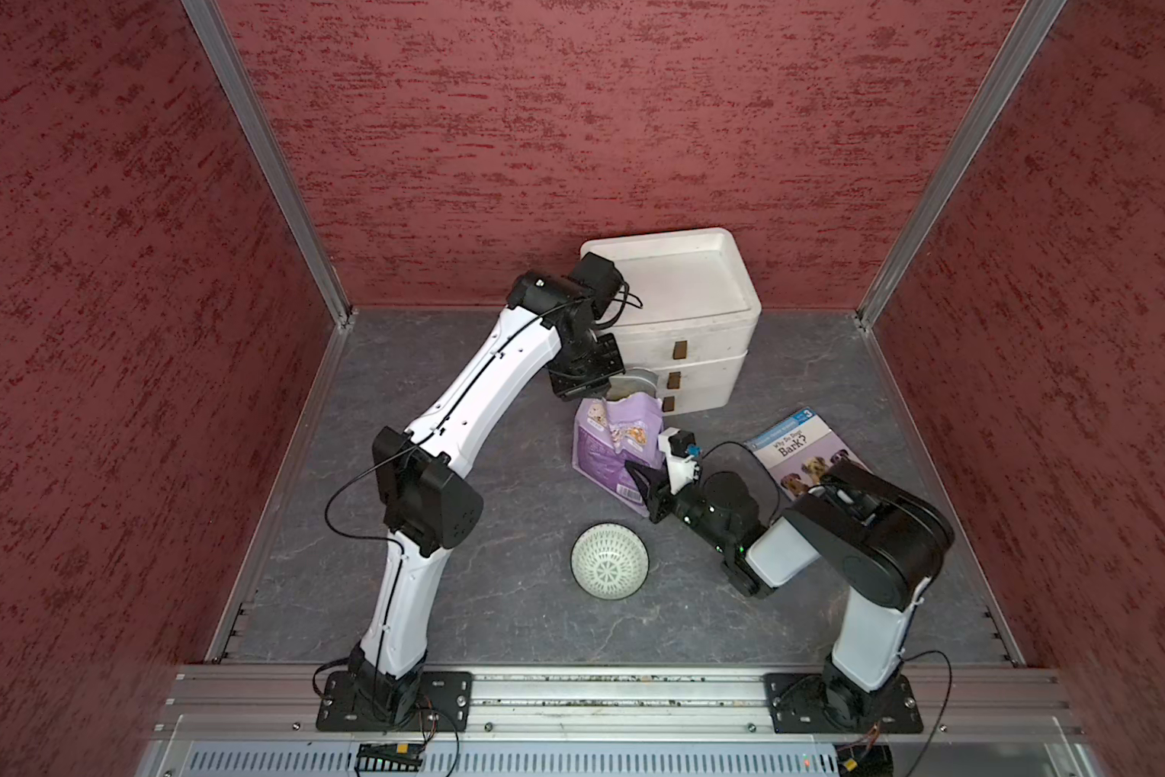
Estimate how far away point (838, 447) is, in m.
0.998
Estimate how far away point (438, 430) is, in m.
0.530
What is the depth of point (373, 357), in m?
1.151
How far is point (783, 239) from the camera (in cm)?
112.1
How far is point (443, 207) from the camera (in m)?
1.065
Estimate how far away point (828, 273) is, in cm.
119.0
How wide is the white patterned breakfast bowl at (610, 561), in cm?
11.6
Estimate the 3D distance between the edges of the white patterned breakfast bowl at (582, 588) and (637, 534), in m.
0.117
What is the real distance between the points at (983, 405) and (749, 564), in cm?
53.8
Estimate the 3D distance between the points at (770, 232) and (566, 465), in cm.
61.5
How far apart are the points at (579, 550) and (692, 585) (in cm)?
18.8
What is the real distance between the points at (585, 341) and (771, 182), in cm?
57.4
